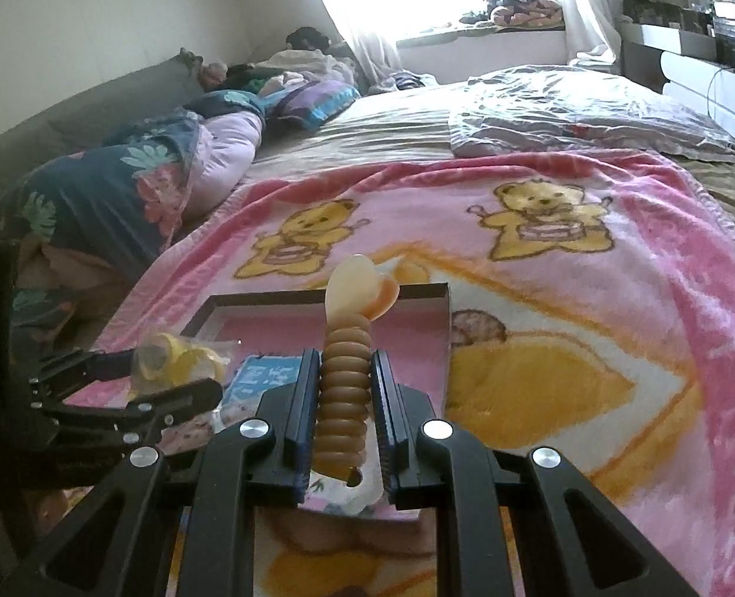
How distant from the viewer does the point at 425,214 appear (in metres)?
0.523

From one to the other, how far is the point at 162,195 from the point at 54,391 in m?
0.547

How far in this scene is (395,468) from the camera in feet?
0.236

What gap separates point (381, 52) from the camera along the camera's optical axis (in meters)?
2.157

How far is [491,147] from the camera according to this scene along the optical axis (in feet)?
2.040

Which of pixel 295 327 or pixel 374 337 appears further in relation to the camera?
pixel 295 327

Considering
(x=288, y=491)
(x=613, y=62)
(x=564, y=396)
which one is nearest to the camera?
(x=288, y=491)

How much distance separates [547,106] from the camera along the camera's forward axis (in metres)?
0.798

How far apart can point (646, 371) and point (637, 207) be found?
283 millimetres

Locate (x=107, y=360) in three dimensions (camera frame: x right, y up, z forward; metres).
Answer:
(-0.173, -0.045, 0.194)

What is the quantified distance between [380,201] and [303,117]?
2.567ft

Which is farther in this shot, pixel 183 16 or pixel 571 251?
pixel 183 16

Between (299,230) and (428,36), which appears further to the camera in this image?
(428,36)

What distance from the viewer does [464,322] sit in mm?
350

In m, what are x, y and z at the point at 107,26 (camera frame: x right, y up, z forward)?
(-1.420, 1.481, 1.147)

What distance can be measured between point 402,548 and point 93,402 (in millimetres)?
448

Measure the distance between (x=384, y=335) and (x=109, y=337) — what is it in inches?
18.35

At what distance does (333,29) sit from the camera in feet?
6.941

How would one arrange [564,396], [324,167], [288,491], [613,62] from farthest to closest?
1. [613,62]
2. [324,167]
3. [564,396]
4. [288,491]

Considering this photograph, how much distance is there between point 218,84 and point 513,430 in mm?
2202

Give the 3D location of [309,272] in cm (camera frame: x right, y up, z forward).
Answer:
(-7.9, 3.6, 48.9)

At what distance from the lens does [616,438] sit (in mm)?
209

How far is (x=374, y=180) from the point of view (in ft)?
2.103
